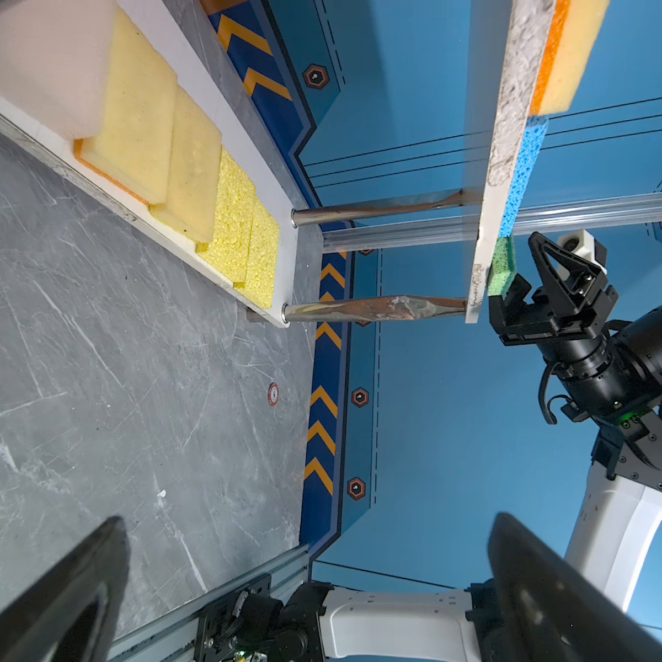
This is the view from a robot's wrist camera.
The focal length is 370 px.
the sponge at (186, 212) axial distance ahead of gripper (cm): 28
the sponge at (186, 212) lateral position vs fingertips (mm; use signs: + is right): -109
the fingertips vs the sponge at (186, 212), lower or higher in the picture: lower
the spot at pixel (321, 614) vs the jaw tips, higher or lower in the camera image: lower
